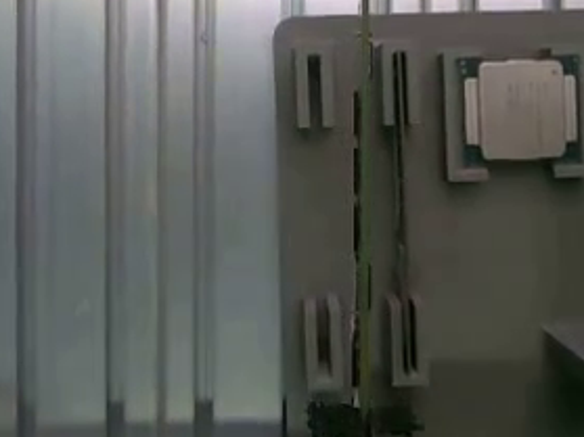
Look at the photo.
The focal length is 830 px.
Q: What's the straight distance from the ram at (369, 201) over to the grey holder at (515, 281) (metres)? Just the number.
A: 0.075
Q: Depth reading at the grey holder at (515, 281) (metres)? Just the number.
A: 0.370
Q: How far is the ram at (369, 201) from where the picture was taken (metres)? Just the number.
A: 0.362
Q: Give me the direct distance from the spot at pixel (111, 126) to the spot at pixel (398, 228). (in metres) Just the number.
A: 0.135
